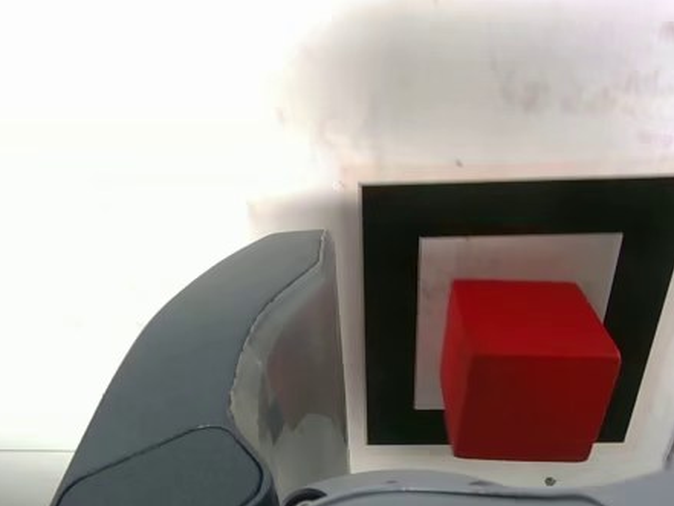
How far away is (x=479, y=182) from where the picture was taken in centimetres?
17.6

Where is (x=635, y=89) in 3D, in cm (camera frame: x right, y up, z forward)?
(8.0, 4.3, 16.3)

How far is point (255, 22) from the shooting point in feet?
0.518

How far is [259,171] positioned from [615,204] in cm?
10.5

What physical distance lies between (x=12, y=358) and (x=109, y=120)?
102 millimetres

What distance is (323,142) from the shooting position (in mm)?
172

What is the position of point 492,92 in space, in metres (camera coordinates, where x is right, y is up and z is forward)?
(0.042, 0.043, 0.164)

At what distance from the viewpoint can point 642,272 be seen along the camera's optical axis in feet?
0.618

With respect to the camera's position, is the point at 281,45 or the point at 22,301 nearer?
the point at 281,45

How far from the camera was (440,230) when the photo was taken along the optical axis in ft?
0.603

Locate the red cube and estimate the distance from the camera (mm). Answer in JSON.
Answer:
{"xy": [526, 366], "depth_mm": 159}

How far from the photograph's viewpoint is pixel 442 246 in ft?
0.612

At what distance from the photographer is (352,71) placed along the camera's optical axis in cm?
16.3

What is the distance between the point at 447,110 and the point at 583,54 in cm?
3.7

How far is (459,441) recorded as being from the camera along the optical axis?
0.171 meters

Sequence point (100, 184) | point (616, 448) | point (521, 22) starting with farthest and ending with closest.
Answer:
point (616, 448), point (100, 184), point (521, 22)

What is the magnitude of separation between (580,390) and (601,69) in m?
0.086

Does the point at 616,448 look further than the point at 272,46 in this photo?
Yes
